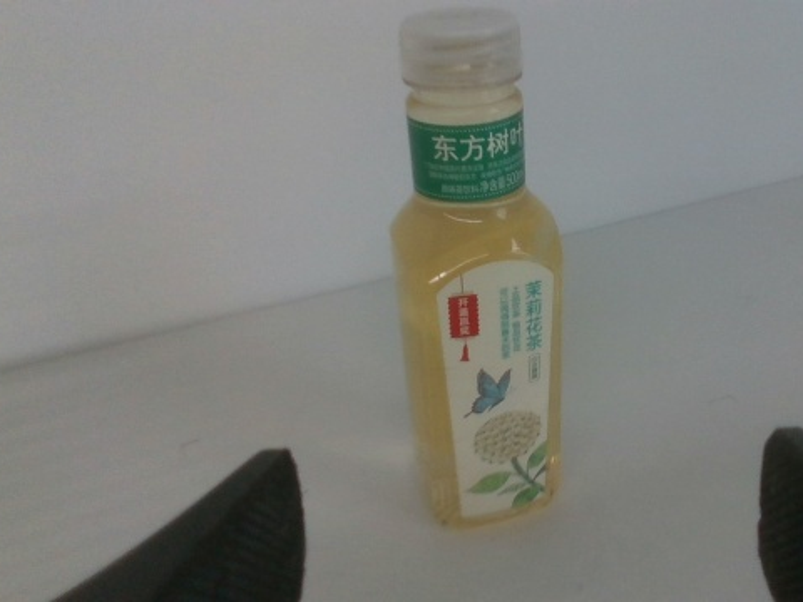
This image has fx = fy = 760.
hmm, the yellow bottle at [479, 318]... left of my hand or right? Left.
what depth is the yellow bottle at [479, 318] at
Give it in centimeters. 27.6 centimeters.
